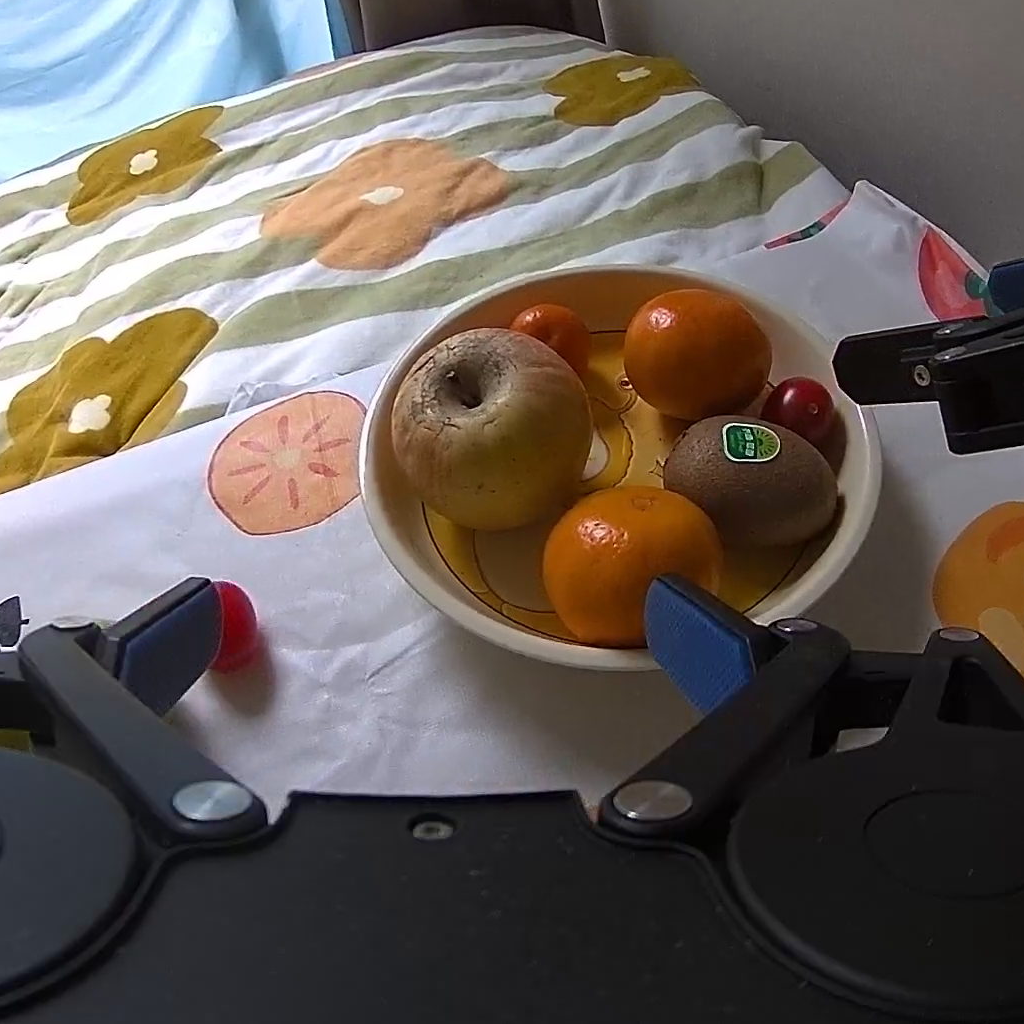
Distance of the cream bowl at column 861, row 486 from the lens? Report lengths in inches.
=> Approx. 9.4 inches.
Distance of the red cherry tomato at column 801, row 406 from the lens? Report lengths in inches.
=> Approx. 10.3 inches.
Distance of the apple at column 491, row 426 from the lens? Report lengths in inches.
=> Approx. 9.8 inches.
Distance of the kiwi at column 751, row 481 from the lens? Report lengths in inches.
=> Approx. 9.4 inches.
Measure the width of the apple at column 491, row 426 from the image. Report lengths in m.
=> Approx. 0.072 metres.
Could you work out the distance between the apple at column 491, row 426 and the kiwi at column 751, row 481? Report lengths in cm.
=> Approx. 9.2 centimetres.
